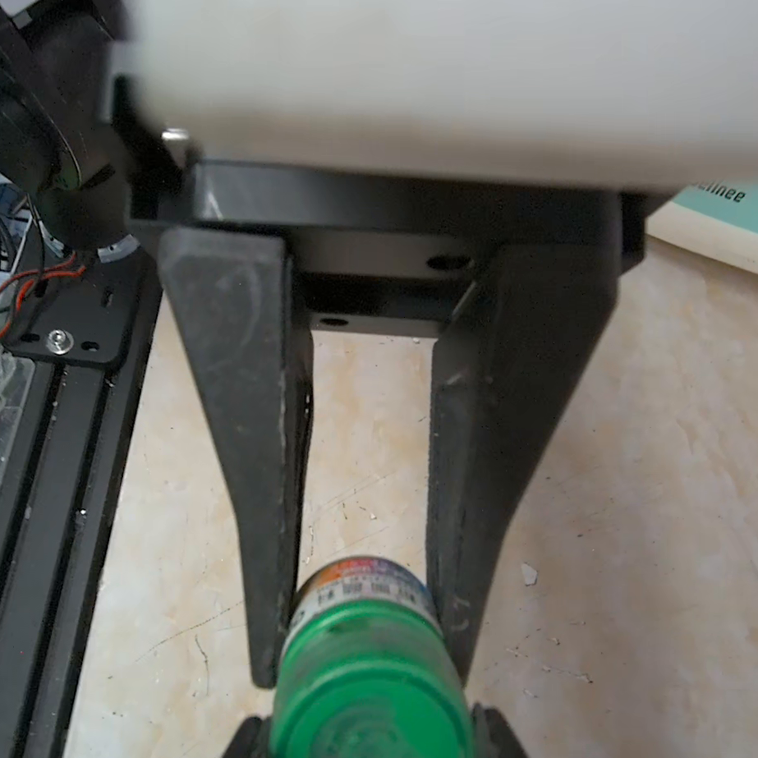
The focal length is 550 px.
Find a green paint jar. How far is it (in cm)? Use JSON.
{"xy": [371, 723], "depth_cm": 8.6}
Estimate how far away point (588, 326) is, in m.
0.093
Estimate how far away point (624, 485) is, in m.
0.397
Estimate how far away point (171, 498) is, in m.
0.338
